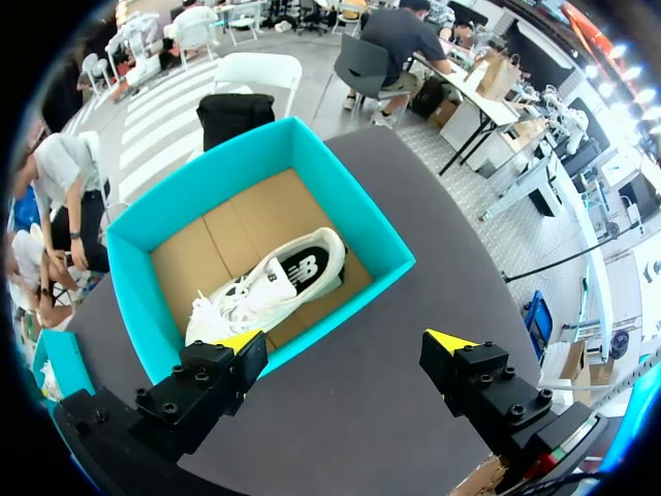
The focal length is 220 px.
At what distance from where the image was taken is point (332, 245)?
269mm

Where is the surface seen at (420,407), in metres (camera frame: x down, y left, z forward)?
(0.307, -0.152, 0.337)

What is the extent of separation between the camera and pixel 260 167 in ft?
1.18

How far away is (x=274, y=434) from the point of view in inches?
10.70

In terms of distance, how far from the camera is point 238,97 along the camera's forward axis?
62.1 cm

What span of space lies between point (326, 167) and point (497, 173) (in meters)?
2.47

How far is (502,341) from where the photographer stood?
0.42m

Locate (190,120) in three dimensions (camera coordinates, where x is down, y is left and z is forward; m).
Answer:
(-1.200, 1.382, 1.301)

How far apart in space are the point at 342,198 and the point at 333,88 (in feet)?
6.90

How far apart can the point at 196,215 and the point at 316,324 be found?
299 mm

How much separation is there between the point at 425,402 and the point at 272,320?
340 mm

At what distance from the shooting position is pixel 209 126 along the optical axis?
0.67 m

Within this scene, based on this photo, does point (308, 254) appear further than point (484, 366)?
Yes

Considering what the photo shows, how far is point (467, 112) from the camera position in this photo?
1.42 metres

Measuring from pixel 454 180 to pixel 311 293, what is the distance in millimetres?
1822

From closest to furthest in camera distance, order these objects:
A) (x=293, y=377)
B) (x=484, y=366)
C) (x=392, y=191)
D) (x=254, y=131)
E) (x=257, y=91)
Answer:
(x=484, y=366), (x=254, y=131), (x=293, y=377), (x=392, y=191), (x=257, y=91)

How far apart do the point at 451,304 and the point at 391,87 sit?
4.565 feet

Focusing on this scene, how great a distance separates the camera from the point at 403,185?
18.96 inches

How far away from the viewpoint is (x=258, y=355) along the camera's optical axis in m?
0.10

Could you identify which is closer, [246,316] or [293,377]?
[246,316]

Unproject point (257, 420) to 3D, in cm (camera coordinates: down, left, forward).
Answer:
(29.0, 15.2, 27.5)

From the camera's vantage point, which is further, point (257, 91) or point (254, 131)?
point (257, 91)

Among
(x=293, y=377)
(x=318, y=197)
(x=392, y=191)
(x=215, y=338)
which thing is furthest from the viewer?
(x=392, y=191)
